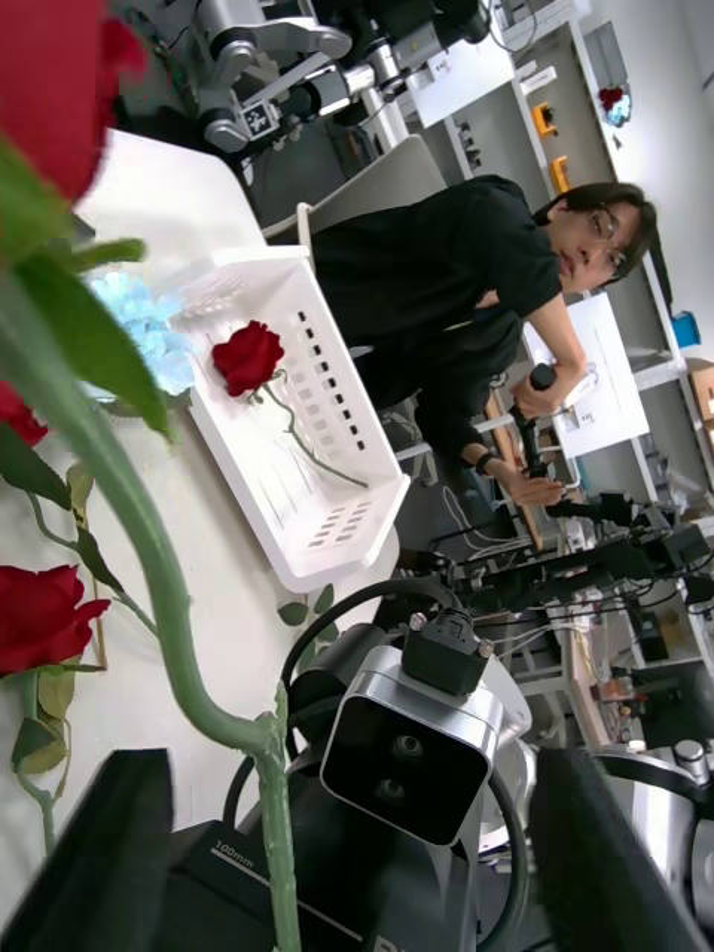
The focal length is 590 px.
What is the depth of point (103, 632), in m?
0.447
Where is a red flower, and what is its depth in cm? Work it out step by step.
Location: (36, 619)
Endpoints: (55, 568), (55, 662)
Span in pixels = 662 − 568 = 94 px
True span ≈ 5.6 cm
Distance = focal length × true span / span in pixels = 590 × 5.6 / 94 = 35.1 cm
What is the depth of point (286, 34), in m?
1.702
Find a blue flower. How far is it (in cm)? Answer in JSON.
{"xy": [170, 359], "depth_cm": 43.7}
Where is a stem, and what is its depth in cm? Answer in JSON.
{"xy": [290, 427], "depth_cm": 81.8}
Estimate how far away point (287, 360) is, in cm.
82.8
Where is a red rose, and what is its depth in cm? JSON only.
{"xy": [21, 418], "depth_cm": 37.6}
